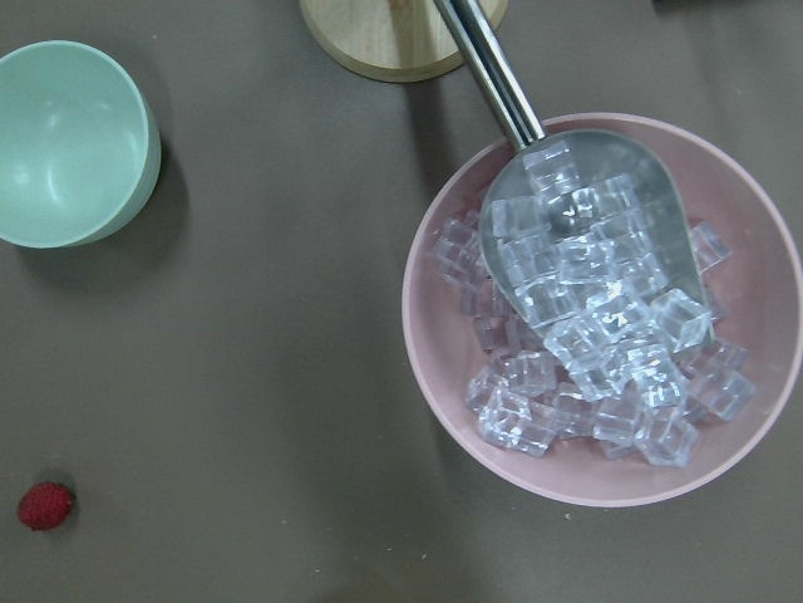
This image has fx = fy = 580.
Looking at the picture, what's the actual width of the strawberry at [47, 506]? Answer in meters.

Roughly 0.032 meters

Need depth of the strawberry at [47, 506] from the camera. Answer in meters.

Roughly 0.385 meters

